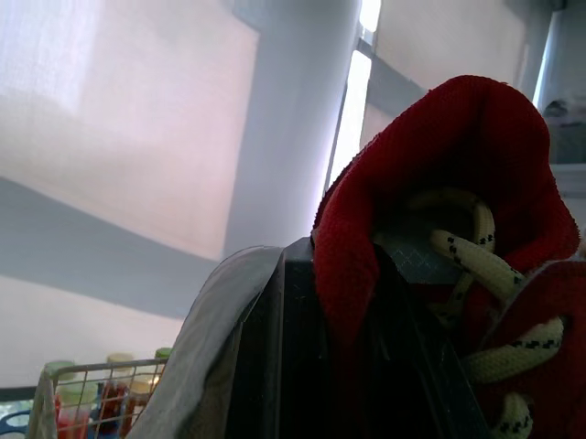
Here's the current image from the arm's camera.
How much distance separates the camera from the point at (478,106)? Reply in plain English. I'd estimate 7.1cm.
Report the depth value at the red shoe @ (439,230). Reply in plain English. Depth: 8.9cm.
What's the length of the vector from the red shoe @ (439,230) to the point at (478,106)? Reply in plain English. Around 3.1cm, point to point.
